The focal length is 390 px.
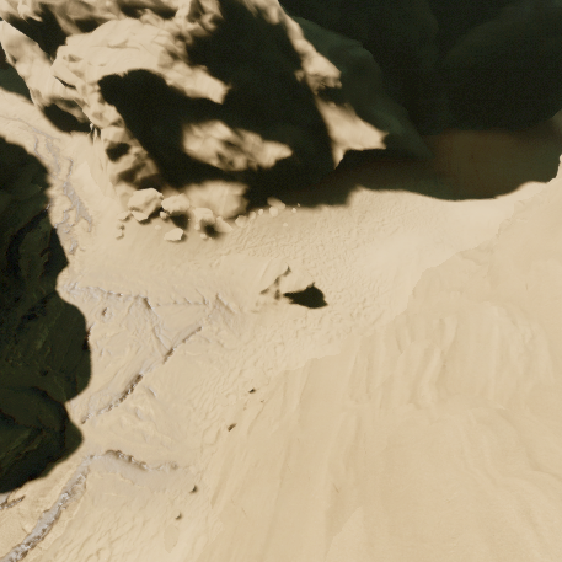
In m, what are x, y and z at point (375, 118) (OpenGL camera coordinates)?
(6.47, 11.14, -26.17)

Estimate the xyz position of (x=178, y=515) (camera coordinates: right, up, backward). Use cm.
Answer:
(-317, -725, -1275)

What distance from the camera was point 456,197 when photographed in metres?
27.7

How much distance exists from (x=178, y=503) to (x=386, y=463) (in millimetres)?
8025

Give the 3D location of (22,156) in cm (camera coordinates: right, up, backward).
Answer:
(-1572, 763, -2361)

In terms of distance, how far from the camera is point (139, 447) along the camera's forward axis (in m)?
14.0

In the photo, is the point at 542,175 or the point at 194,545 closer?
the point at 194,545

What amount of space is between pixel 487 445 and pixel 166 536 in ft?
32.4

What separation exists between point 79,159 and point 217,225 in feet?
37.1

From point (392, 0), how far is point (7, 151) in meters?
29.1

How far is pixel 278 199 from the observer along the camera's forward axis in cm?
2365

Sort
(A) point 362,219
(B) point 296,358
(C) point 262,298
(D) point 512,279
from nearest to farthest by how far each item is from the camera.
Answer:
1. (D) point 512,279
2. (B) point 296,358
3. (C) point 262,298
4. (A) point 362,219

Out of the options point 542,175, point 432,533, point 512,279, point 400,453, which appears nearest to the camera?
point 432,533

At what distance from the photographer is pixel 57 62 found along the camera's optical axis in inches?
770

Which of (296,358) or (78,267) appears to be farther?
(78,267)

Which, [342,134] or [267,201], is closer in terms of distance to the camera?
[267,201]

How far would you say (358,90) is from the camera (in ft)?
85.8

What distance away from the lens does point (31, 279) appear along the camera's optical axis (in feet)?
59.3

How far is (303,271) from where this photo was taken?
1945 centimetres

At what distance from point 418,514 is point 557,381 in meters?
6.09

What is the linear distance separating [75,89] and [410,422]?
21.5 m

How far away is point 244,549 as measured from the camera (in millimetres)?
10852

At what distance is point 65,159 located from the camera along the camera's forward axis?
25.8 metres
